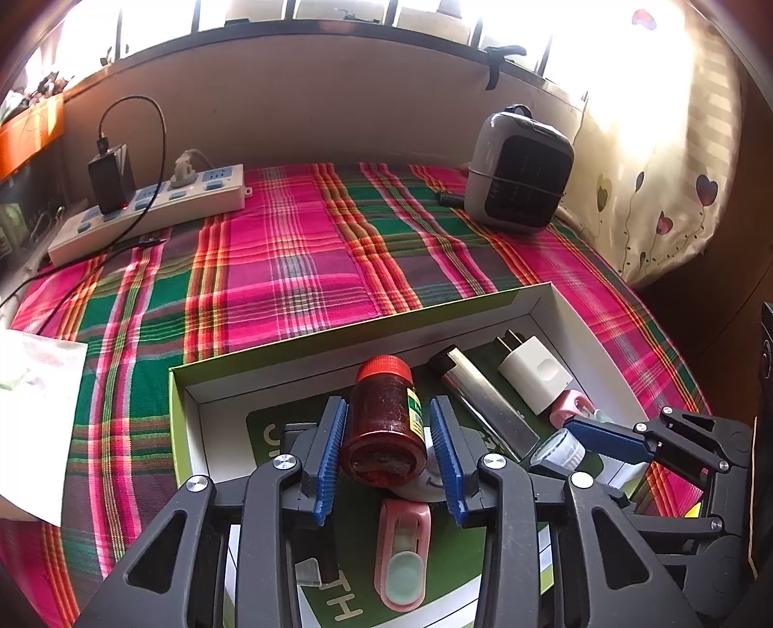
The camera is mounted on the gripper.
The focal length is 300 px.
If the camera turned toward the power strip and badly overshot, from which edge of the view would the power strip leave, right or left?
right
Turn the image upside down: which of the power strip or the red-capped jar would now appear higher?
the red-capped jar
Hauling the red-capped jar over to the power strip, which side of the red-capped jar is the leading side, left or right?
left
